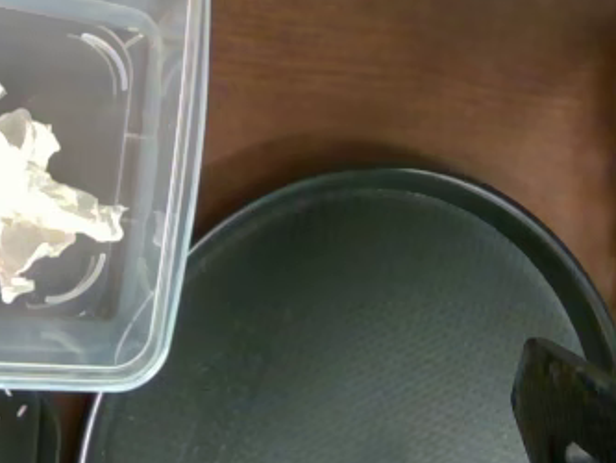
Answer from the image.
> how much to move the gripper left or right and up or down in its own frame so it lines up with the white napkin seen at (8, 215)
10.2 centimetres to the left and 7.3 centimetres down
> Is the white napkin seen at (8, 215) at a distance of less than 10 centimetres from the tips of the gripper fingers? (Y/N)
N
